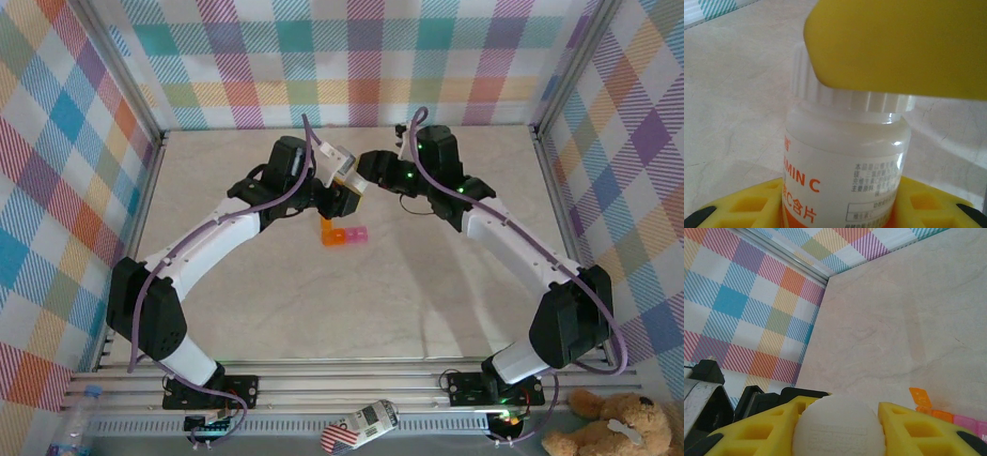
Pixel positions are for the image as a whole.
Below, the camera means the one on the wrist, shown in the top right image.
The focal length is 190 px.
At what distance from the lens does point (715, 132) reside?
30.8cm

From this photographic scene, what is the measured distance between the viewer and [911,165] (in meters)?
0.367

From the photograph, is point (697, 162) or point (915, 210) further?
point (697, 162)

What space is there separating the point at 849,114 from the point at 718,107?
34.3 cm

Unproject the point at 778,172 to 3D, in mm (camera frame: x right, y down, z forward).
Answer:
(-89, 95, 302)

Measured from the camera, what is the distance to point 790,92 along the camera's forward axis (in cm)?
38.1

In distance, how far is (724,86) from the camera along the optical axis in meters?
0.353

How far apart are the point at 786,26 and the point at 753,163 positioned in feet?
1.162

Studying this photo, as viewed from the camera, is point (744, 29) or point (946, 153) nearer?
point (946, 153)

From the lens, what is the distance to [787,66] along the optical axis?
1.353 feet

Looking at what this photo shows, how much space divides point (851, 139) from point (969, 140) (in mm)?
501

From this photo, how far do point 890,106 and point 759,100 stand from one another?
0.339 meters

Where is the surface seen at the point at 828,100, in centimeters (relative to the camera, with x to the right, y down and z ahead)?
(-0.1, -0.4, 5.7)

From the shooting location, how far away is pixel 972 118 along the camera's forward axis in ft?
1.567

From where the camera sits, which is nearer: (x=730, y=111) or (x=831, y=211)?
(x=831, y=211)

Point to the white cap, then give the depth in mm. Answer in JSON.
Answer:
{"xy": [873, 100], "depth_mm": 56}

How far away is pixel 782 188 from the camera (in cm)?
7.8

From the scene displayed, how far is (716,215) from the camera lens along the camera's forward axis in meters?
0.061
